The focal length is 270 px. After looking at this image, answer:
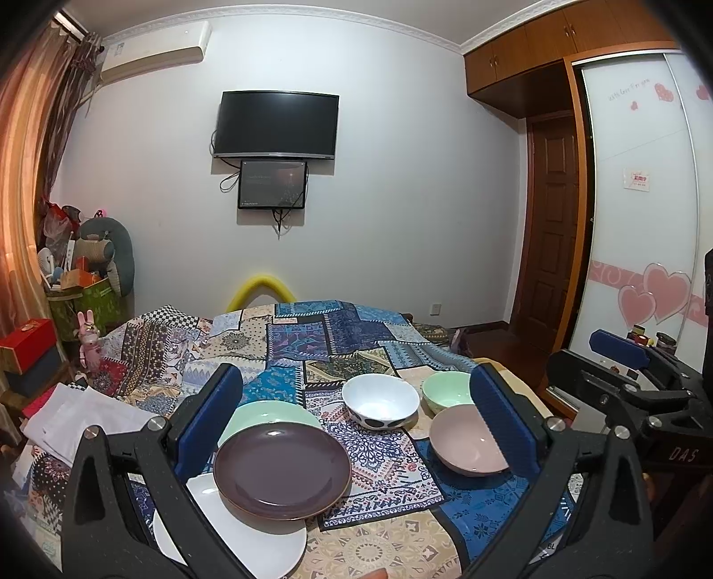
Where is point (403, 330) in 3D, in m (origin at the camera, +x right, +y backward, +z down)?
(0.163, -0.956, 0.151)

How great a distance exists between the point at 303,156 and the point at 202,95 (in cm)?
84.4

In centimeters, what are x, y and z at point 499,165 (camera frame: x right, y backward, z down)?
(123.3, -196.6, -105.9)

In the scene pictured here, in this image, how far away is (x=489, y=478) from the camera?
0.30 m

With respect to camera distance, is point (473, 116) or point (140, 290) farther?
point (473, 116)

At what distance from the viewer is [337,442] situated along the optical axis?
14.64 inches

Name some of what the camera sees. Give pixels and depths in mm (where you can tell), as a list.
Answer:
- white plate [240,535]
- patchwork cloth [311,338]: 855 mm
- dark brown plate [281,472]: 316 mm
- green bowl [445,390]: 542 mm
- pale green plate [272,414]: 460 mm
- wardrobe [642,200]

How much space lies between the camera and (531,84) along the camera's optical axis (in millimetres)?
1215

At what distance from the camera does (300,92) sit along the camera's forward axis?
1337mm

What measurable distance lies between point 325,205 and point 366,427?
1.45m

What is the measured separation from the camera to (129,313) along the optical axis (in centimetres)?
134.0

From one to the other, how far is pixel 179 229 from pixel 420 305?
178.5 cm

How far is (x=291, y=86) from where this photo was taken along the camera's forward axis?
1.36m

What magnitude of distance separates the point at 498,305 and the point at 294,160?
2.15 m

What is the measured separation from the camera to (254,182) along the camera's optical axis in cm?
141.6

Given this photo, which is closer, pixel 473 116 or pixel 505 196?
pixel 473 116

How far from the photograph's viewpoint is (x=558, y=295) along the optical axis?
174.6cm

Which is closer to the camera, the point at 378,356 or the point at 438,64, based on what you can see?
the point at 378,356
